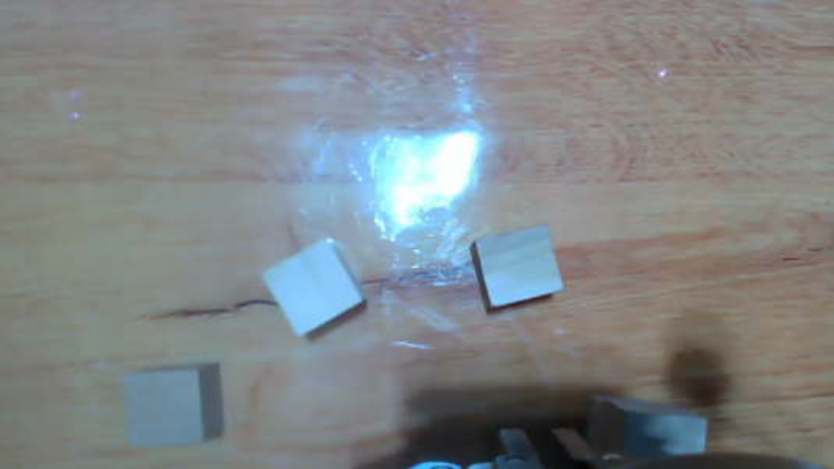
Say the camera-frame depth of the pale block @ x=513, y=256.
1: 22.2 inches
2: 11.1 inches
2: 11.1 inches
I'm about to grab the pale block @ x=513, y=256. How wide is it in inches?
1.2 inches
